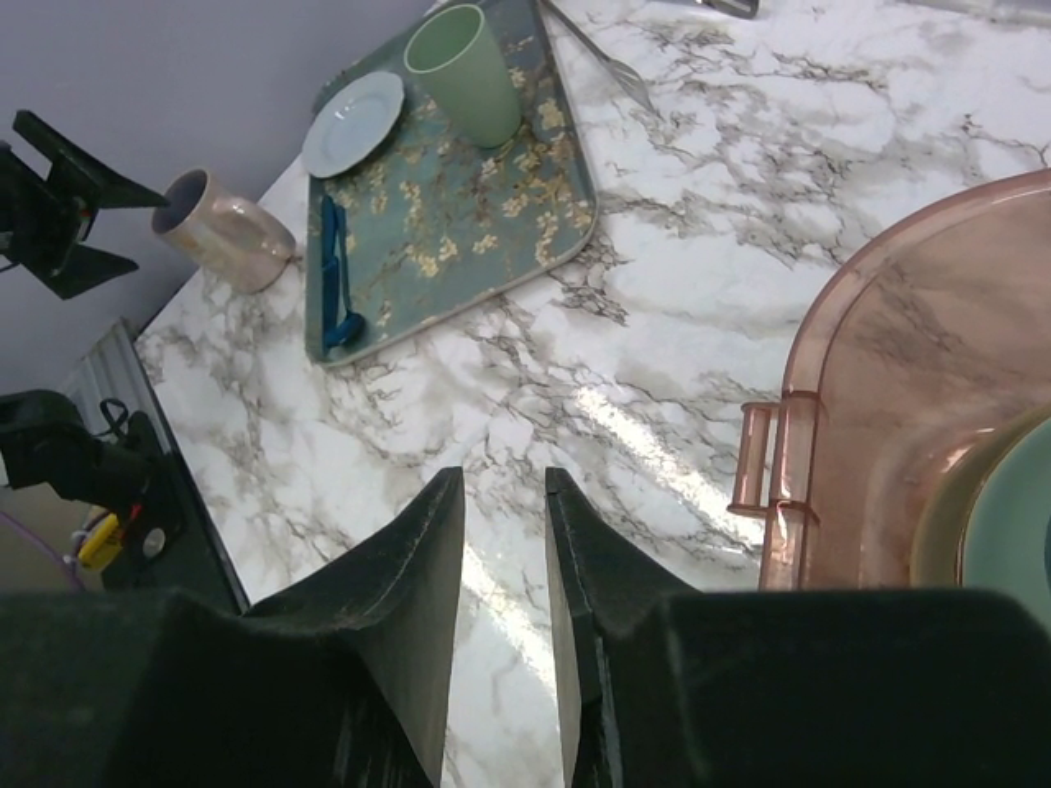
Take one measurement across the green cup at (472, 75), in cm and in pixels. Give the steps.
Real size ≈ 6.9 cm
Edges: (438, 104), (500, 52)
Size in the image = √((500 - 438)² + (104 - 52)²) = 81 px
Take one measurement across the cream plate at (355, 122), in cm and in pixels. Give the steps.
Real size ≈ 14.7 cm
Edges: (307, 169), (399, 77)
Size in the image = √((399 - 307)² + (169 - 77)²) = 130 px
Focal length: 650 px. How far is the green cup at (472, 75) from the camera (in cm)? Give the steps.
Distance from the camera = focal length · real size / size in the image = 650 · 6.9 / 81 = 55.4 cm
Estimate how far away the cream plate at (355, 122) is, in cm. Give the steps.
Distance from the camera = focal length · real size / size in the image = 650 · 14.7 / 130 = 73.5 cm
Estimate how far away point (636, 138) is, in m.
0.553
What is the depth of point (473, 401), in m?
0.518
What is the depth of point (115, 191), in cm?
55.4
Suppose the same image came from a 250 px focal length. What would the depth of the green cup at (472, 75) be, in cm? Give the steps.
Distance from the camera = focal length · real size / size in the image = 250 · 6.9 / 81 = 21.3 cm
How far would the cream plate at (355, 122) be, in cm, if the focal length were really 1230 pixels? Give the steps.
Distance from the camera = focal length · real size / size in the image = 1230 · 14.7 / 130 = 139.1 cm
